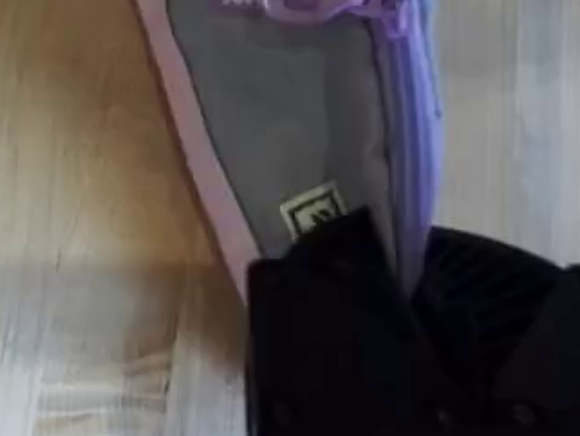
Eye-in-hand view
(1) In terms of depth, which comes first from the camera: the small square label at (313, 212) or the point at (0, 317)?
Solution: the small square label at (313, 212)
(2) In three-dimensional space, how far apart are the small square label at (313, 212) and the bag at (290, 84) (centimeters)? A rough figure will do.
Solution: 4 cm
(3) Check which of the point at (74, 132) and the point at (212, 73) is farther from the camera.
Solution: the point at (74, 132)
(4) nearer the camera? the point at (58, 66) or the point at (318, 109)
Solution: the point at (318, 109)
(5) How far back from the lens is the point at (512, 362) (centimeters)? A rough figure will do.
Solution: 14 cm
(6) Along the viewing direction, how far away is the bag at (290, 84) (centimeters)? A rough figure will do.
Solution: 20 cm
